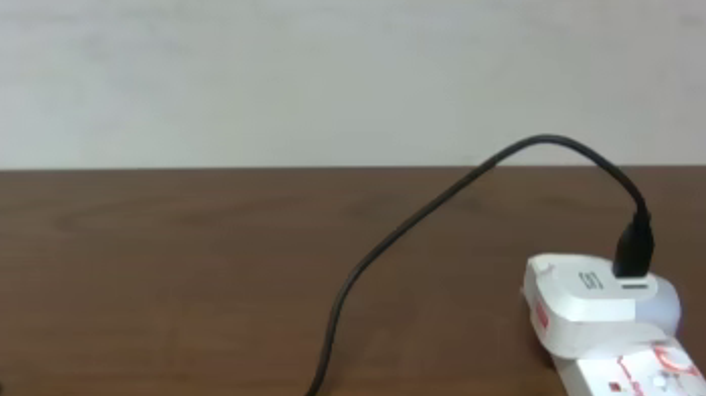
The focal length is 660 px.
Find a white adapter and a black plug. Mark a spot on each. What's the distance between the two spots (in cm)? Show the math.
White adapter: pixel (603, 318), depth ≈ 32.2 cm
Black plug: pixel (636, 249), depth ≈ 33.0 cm
Offset across the image ≈ 3.9 cm
Depth offset = 33.0 − 32.2 = 0.8 cm
Total distance = √(offset across the image² + depth offset²) = √(3.9² + 0.8²) = 4.0 cm
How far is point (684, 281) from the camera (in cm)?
43.8
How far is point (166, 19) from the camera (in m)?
0.545
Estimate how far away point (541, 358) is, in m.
0.373
